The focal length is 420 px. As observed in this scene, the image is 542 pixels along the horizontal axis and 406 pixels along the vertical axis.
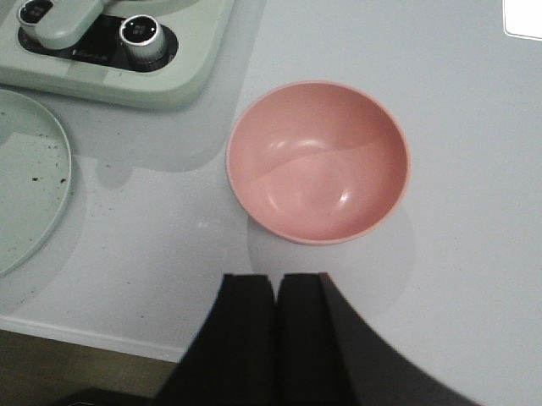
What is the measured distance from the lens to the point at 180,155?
1.242ft

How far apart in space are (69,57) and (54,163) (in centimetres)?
9.3

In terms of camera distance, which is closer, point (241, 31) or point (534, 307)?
point (534, 307)

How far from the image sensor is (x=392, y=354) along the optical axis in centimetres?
7.5

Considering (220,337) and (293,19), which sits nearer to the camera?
(220,337)

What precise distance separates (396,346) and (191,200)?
0.201 meters

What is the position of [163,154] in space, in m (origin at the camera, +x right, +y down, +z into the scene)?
(-0.096, -0.035, 0.379)

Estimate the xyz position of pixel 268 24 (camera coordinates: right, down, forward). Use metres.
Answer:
(0.000, -0.175, 0.436)

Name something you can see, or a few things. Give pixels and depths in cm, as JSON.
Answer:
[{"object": "green plate", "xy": [30, 182], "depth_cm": 36.4}]

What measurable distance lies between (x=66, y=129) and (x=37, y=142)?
1.05 inches

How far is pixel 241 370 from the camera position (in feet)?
0.240

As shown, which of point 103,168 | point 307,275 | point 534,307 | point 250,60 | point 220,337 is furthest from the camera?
point 250,60

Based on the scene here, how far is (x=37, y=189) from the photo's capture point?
0.361 metres

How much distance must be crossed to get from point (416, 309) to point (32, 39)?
380 millimetres

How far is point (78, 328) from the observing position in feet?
1.056

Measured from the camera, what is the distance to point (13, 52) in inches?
13.71

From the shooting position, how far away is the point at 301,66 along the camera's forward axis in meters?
0.415

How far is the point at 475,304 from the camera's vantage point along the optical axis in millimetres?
325
